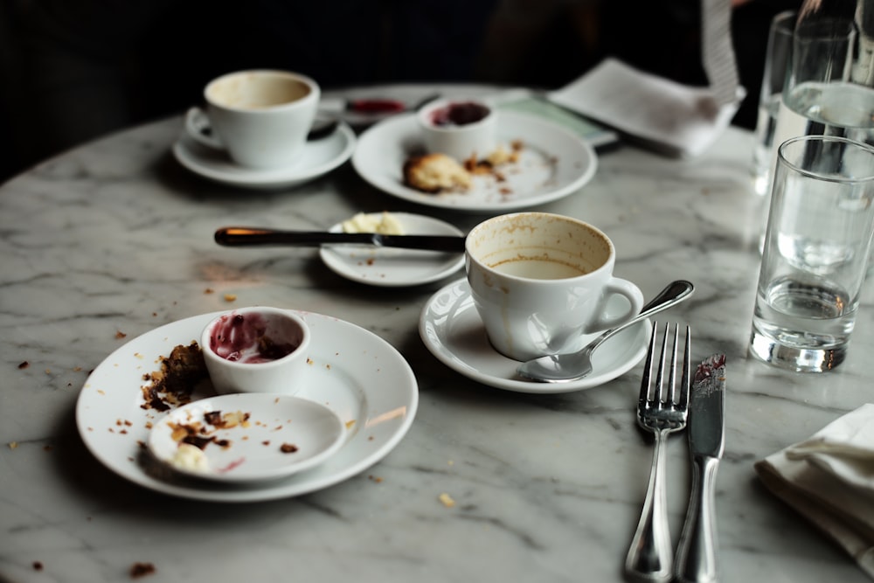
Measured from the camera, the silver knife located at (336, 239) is 87.7 centimetres away.
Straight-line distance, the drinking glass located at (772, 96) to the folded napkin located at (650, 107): 13.9 centimetres.
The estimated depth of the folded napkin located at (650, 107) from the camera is 112.7 centimetres.
